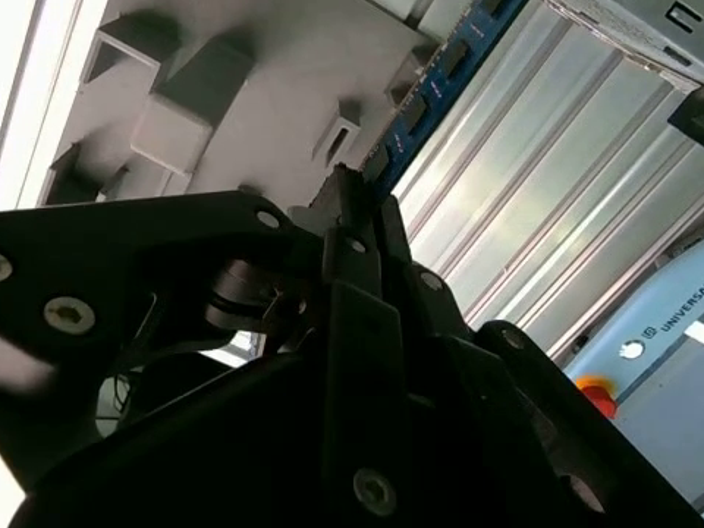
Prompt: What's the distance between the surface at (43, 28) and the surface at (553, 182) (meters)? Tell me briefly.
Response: Somewhere around 0.340 meters.

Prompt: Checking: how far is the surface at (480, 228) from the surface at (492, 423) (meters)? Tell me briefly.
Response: Roughly 0.340 meters.

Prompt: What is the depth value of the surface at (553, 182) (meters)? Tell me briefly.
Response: Roughly 0.398 meters.

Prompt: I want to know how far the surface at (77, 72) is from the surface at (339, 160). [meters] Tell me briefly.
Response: Around 0.175 meters.

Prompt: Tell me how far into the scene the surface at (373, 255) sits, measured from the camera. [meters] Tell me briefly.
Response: Looks like 0.123 meters.

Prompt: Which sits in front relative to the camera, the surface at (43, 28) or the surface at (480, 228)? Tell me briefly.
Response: The surface at (43, 28), by the look of it.

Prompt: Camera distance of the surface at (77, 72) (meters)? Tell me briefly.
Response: 0.352 meters, roughly.

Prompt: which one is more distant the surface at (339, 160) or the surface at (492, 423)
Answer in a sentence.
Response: I'd go with the surface at (339, 160).

